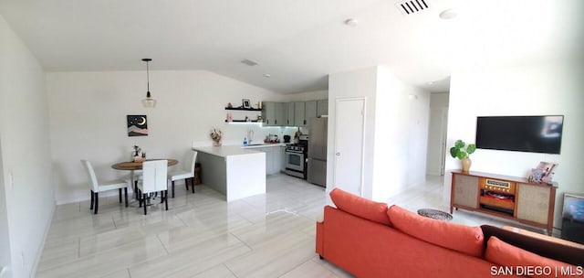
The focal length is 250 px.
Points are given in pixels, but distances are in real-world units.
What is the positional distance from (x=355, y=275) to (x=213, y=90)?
525 cm

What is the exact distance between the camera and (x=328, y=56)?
13.4 feet

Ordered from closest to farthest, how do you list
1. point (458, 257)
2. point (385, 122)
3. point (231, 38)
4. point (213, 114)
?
1. point (458, 257)
2. point (231, 38)
3. point (385, 122)
4. point (213, 114)

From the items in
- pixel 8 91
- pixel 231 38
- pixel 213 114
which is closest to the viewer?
pixel 8 91

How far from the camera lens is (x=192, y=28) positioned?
2908 mm

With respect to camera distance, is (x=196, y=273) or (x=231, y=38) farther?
(x=231, y=38)

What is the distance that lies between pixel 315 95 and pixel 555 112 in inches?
181

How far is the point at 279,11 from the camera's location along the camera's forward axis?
2617mm

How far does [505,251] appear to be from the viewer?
59.7 inches

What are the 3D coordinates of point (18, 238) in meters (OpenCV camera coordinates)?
(-2.39, 0.86, 2.19)

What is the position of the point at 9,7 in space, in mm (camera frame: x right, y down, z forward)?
(-2168, -1005, 1922)

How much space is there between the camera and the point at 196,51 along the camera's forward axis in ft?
13.0

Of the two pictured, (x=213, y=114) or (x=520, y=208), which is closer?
(x=520, y=208)

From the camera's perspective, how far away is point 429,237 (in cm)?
184

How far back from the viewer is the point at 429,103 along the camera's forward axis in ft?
21.4

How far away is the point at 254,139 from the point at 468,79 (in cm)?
509

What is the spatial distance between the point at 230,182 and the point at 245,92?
288 centimetres

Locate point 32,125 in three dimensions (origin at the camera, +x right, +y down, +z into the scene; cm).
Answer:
(-317, -16, 305)

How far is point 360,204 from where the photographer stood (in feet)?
7.50

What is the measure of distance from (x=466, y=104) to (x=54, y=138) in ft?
23.8

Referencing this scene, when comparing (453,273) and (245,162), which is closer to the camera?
(453,273)

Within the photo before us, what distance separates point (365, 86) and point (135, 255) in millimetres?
4123

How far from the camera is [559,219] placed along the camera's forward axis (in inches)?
139
